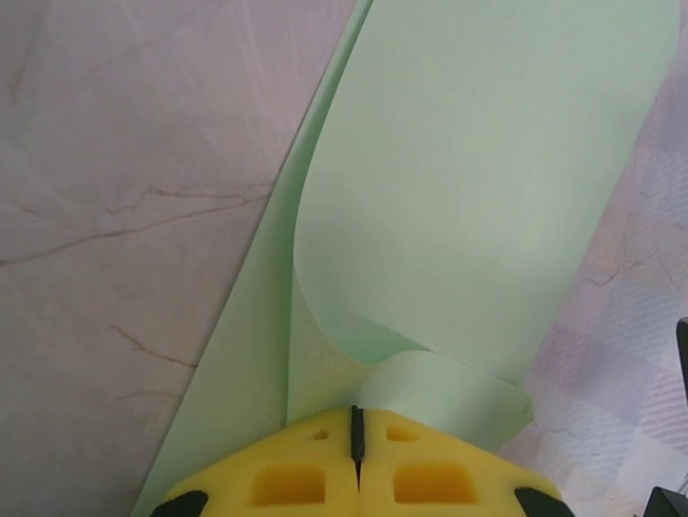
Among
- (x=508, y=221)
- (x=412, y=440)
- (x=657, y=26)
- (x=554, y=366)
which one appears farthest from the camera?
(x=554, y=366)

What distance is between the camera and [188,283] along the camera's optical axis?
2.50 inches

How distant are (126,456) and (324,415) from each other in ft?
0.110

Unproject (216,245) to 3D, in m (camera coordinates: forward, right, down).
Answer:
(0.065, -0.017, -0.002)

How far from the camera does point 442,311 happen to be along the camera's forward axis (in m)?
0.104

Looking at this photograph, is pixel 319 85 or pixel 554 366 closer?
pixel 319 85

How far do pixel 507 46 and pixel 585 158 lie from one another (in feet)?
0.167

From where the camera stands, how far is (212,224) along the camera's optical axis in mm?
63

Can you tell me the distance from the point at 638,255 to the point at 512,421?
0.086 meters

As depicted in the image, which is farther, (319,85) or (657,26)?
(657,26)

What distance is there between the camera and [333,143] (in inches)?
2.83

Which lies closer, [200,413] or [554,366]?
[200,413]

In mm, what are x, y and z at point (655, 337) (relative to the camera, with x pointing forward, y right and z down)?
(240, 156, 40)

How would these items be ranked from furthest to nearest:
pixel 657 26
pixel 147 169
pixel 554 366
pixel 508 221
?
pixel 554 366 → pixel 657 26 → pixel 508 221 → pixel 147 169

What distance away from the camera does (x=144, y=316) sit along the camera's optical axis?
0.061 meters

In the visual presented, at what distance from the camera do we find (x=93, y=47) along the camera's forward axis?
0.160 feet

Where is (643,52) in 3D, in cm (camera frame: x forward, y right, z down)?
(13.2, 8.3, -5.7)

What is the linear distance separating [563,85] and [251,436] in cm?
9.9

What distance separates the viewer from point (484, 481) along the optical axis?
0.211ft

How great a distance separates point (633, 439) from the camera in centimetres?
28.1

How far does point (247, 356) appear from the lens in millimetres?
73

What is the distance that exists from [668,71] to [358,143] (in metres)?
0.129
